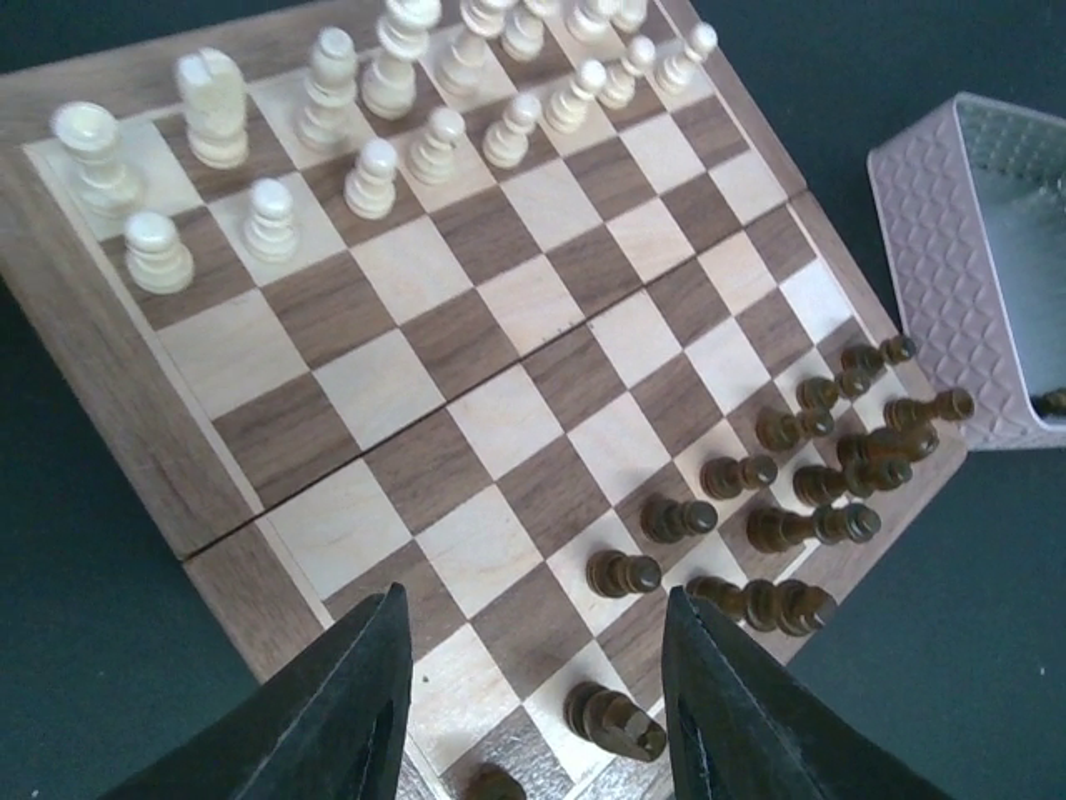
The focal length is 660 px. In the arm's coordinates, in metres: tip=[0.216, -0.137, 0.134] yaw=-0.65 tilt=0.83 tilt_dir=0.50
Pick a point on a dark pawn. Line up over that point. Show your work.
Dark pawn: pixel (602, 715)
Going straight down, the gripper lands at: (394, 612)
Gap right in the image ~ 0.054 m
Gap up in the image ~ -0.027 m
Image right, in the arm's axes = (cos(yaw), sin(yaw)) = (cos(-0.65), sin(-0.65)) = (0.796, -0.605)
Image up, in the arm's axes = (-sin(yaw), cos(yaw)) = (0.605, 0.796)
Move = gap right * image right + gap up * image up = 0.054 * (0.796, -0.605) + (-0.027) * (0.605, 0.796) = (0.027, -0.054) m
Goal = tip + move = (0.216, -0.137) + (0.027, -0.054) = (0.243, -0.191) m
Length of the move = sqrt(0.027**2 + (-0.054)**2) = 0.060 m
Lined up before moving (within 0.02 m)? 0.060 >= 0.02, so no
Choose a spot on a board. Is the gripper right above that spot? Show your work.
Board: pixel (442, 404)
Going straight down, the gripper lands at: (394, 612)
Gap right in the image ~ 0.010 m
Gap up in the image ~ 0.063 m
Image right, in the arm's axes = (cos(yaw), sin(yaw)) = (cos(-0.65), sin(-0.65)) = (0.796, -0.605)
Image up, in the arm's axes = (-sin(yaw), cos(yaw)) = (0.605, 0.796)
Move = gap right * image right + gap up * image up = 0.010 * (0.796, -0.605) + 0.063 * (0.605, 0.796) = (0.046, 0.044) m
Goal = tip + move = (0.216, -0.137) + (0.046, 0.044) = (0.262, -0.093) m
Length of the move = sqrt(0.046**2 + 0.044**2) = 0.064 m
Lined up (within 0.02 m)? 0.064 >= 0.02, so no
